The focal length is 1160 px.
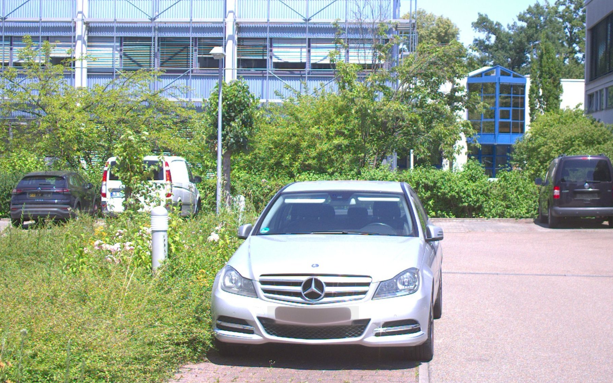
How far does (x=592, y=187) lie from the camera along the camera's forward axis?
28.9m

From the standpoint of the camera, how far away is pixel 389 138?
119 ft

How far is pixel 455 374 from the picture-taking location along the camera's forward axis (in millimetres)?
8917

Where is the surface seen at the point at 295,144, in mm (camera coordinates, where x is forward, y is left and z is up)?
(35526, 316, 1446)

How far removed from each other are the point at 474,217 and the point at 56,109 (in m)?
14.0

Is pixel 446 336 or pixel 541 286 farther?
pixel 541 286

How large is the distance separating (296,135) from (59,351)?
28314 millimetres

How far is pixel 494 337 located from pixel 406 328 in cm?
235

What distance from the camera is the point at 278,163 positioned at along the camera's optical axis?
35.4m

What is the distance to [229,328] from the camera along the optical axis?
29.8 feet

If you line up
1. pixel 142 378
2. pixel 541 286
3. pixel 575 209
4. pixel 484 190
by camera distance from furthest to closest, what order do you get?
pixel 484 190 → pixel 575 209 → pixel 541 286 → pixel 142 378

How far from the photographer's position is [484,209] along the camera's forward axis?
34.0 meters

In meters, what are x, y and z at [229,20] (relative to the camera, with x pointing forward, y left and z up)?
(44.92, 3.00, 6.58)

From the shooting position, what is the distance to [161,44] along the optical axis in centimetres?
4609

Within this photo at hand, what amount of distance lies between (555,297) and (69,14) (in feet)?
116

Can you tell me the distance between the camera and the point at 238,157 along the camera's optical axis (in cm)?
3139

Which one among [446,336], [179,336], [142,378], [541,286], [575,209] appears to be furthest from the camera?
[575,209]

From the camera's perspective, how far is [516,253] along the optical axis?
22.5 m

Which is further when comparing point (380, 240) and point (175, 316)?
point (380, 240)

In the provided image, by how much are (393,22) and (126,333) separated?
37.4 m

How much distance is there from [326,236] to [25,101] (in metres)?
29.6

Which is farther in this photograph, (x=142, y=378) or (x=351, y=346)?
(x=351, y=346)

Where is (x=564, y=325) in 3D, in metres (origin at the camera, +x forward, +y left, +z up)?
(11.81, -2.63, -1.35)
